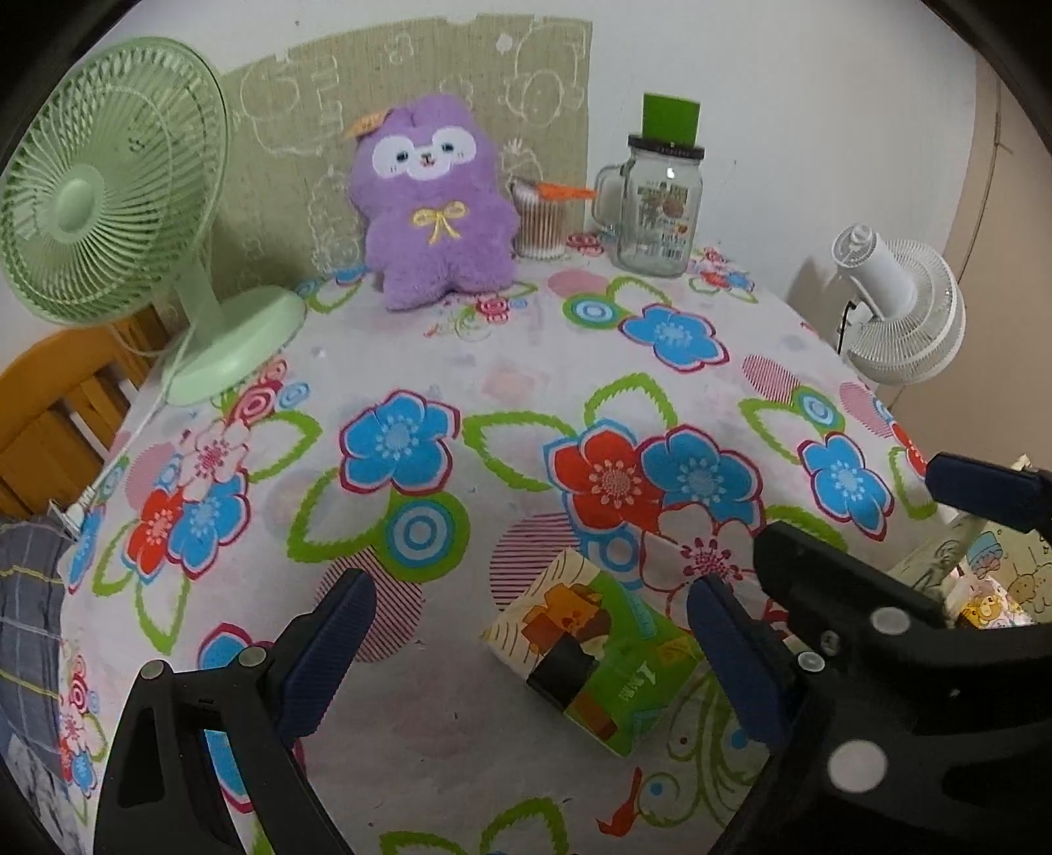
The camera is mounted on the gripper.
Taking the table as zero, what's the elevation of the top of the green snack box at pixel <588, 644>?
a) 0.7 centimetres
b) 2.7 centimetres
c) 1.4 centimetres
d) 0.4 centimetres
b) 2.7 centimetres
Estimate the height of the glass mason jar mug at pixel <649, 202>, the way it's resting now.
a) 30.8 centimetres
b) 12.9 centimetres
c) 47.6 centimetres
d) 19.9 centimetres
b) 12.9 centimetres
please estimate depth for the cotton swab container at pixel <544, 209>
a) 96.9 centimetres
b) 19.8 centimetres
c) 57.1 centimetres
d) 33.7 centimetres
d) 33.7 centimetres
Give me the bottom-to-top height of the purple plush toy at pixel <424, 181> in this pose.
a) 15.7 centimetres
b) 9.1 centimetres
a) 15.7 centimetres
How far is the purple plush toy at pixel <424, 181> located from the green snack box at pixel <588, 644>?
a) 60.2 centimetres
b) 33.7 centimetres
b) 33.7 centimetres
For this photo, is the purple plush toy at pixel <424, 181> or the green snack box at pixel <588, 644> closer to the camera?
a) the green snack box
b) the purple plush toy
a) the green snack box
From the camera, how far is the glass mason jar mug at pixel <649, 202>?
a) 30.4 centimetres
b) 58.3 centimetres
a) 30.4 centimetres
